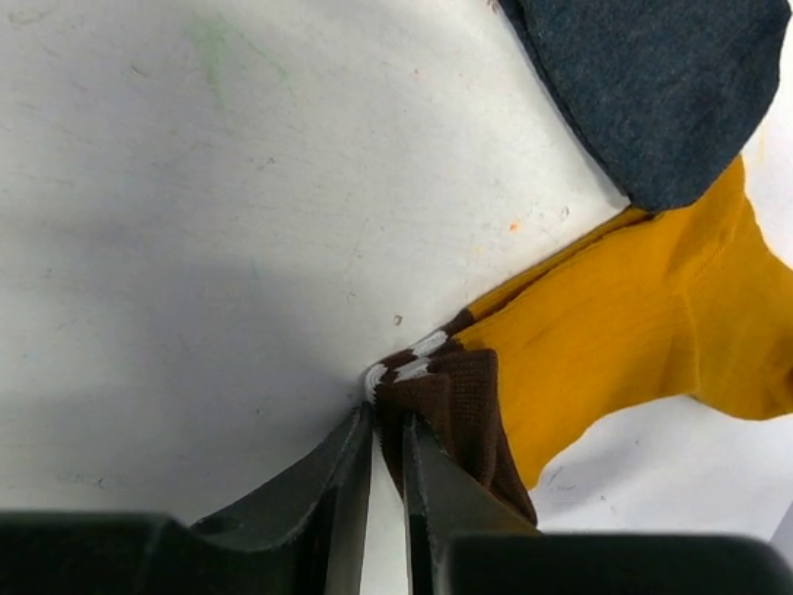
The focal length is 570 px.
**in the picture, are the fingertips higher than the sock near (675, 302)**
no

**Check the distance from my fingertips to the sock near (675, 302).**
12.5 centimetres

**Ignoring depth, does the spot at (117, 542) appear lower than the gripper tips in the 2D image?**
yes

